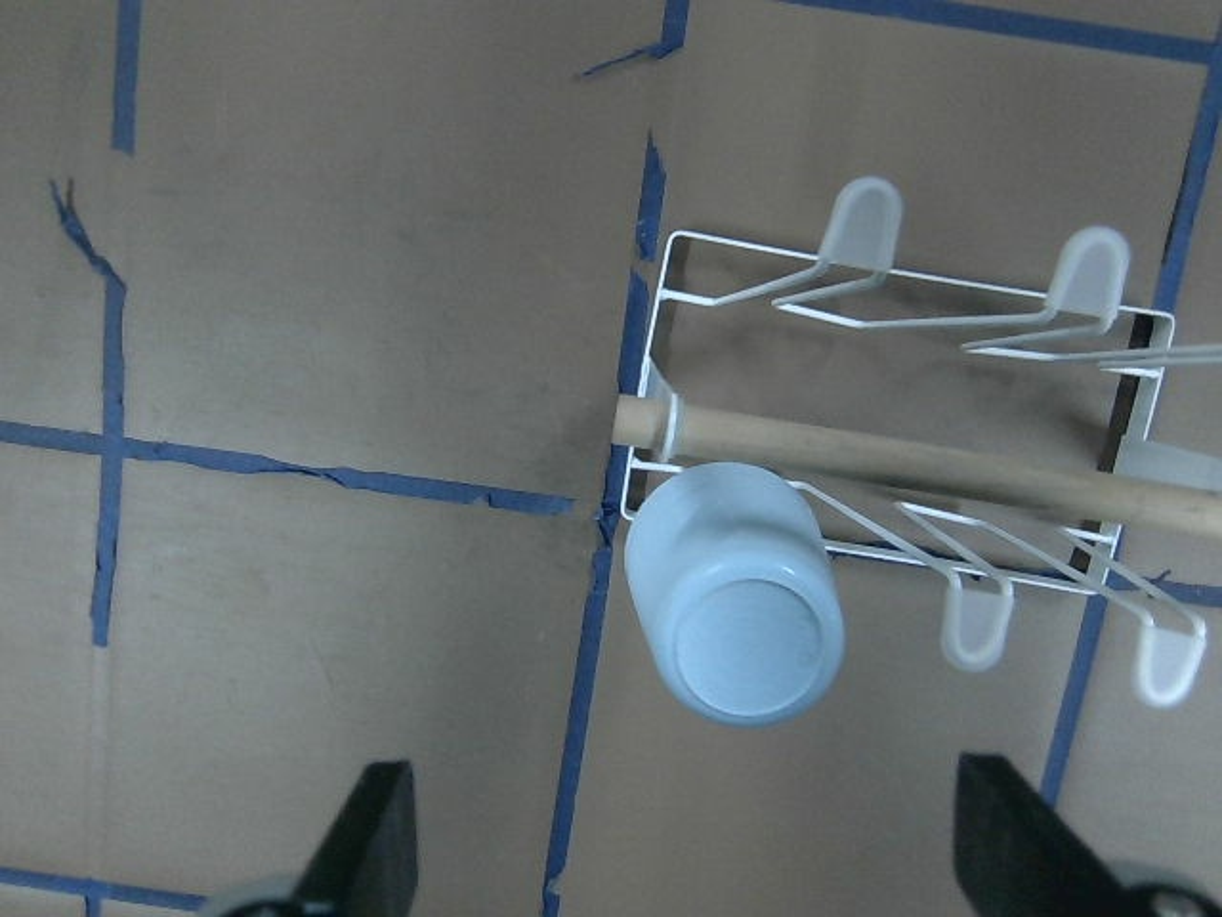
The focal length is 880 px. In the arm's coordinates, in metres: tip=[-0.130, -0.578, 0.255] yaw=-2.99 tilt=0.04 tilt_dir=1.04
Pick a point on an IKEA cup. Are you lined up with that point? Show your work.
IKEA cup: pixel (728, 568)
Going straight down, the gripper lands at: (666, 613)
Error right in the image ≈ 0.018 m
Error up in the image ≈ 0.013 m
Image right, in the arm's axes = (cos(yaw), sin(yaw)) = (cos(-2.99), sin(-2.99)) = (-0.989, -0.151)
Image up, in the arm's axes = (-sin(yaw), cos(yaw)) = (0.151, -0.989)
Move = error right × image right + error up × image up = 0.018 × (-0.989, -0.151) + 0.013 × (0.151, -0.989) = (-0.016, -0.016) m
Target = tip + move = (-0.130, -0.578) + (-0.016, -0.016) = (-0.146, -0.594) m
Distance to move = √((-0.016)² + (-0.016)²) = 0.023 m
Lined up (within 0.02 m)? 0.023 ≥ 0.02, so no
